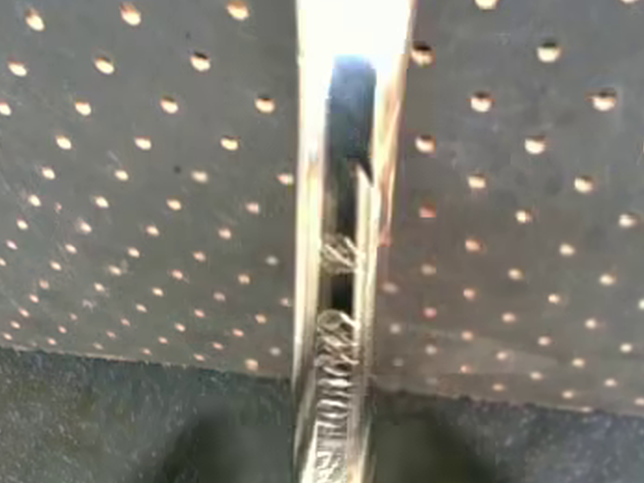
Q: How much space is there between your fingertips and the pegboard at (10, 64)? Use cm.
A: 12.7cm.
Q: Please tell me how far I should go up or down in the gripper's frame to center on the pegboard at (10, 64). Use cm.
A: Up 4.3cm.
